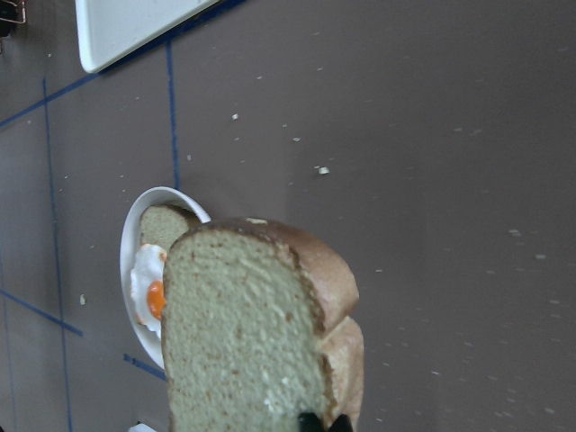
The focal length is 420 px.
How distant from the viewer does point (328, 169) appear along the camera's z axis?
0.318m

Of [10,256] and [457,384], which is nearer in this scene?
[457,384]

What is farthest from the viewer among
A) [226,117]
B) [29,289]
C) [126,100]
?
[29,289]

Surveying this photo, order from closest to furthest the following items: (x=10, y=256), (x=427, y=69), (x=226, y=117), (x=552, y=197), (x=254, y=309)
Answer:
(x=254, y=309), (x=552, y=197), (x=427, y=69), (x=226, y=117), (x=10, y=256)

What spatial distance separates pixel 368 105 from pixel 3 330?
113.3 cm

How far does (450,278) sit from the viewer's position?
10.25 inches

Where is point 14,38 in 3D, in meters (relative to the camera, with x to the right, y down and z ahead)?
(-0.546, -0.352, 0.824)

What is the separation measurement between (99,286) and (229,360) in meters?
0.553

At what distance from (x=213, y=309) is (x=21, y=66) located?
89.2cm

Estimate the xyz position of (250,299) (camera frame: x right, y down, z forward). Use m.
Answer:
(-0.013, 0.028, 0.137)

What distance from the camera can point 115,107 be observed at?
1.797 ft

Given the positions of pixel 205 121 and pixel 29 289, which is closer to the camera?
pixel 205 121

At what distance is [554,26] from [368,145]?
0.124 metres

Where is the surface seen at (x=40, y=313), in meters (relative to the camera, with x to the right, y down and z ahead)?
(-0.497, 0.198, 0.828)

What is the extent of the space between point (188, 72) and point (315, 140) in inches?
7.41

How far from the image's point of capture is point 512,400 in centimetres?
24.0

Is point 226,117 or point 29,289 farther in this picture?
point 29,289

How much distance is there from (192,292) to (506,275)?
0.598ft

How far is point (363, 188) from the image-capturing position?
299 mm

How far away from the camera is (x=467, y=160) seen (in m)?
0.248

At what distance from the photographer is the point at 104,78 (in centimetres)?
56.4

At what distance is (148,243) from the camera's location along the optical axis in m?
0.463

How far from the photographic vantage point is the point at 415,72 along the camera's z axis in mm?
267
